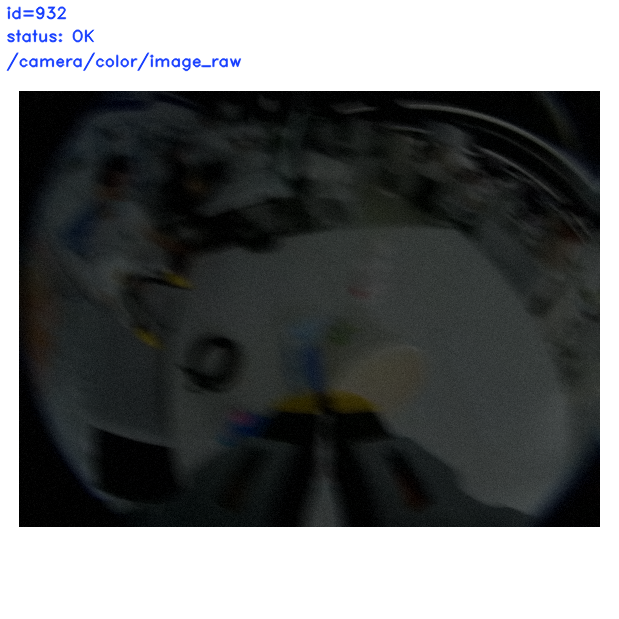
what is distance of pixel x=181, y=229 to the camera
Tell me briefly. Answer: 903 mm, roughly.
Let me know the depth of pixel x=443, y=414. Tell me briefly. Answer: It's roughly 259 mm from the lens.
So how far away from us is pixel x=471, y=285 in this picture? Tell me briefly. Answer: Around 492 mm.
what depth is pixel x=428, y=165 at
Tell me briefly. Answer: The depth is 2115 mm.
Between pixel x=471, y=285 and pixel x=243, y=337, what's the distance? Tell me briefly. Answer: roughly 679 mm
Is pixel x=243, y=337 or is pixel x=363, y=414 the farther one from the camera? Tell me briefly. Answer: Pixel x=243, y=337 is deeper.
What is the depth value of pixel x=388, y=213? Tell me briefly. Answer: 2587 mm or so.
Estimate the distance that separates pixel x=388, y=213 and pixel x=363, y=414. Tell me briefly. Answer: Just about 3063 mm.
